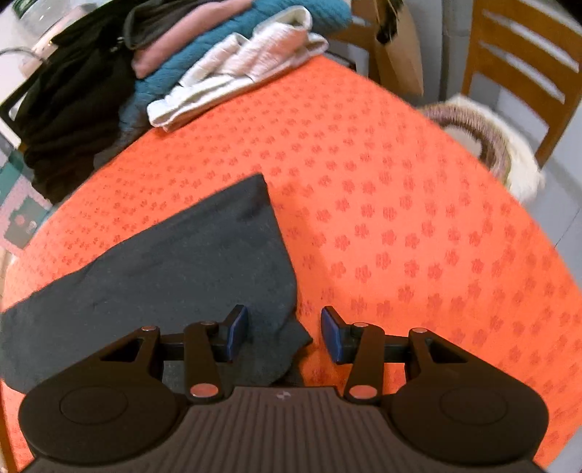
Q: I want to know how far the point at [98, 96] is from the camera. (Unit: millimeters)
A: 277 mm
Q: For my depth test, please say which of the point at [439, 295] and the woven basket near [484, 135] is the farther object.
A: the woven basket near [484, 135]
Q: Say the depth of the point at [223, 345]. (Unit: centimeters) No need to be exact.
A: 9 cm
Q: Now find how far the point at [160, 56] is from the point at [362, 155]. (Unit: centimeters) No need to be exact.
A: 32 cm
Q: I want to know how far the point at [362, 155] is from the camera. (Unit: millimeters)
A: 239 mm
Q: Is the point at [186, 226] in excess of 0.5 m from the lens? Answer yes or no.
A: no
